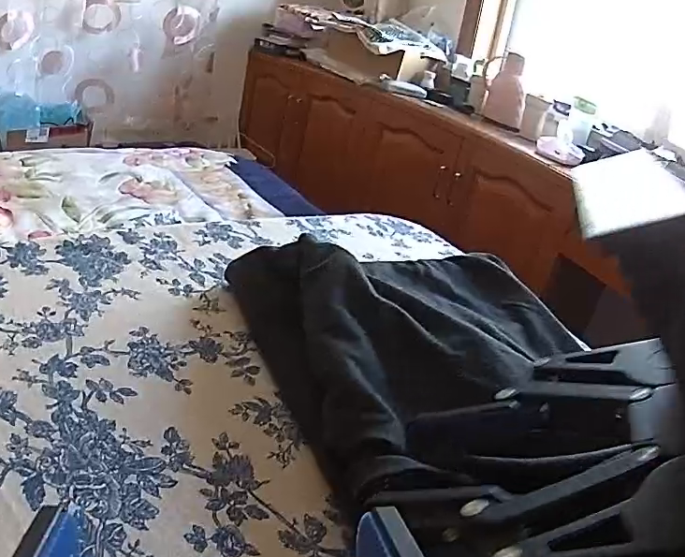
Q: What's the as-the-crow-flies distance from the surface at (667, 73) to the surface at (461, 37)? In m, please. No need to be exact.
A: 0.7 m
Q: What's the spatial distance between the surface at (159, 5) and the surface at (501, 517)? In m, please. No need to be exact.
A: 2.1 m
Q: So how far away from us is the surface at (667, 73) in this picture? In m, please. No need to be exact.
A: 1.5 m
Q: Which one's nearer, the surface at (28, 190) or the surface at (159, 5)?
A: the surface at (28, 190)
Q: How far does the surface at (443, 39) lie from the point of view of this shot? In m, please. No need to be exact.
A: 1.9 m
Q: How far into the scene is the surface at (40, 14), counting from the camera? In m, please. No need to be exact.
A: 1.6 m
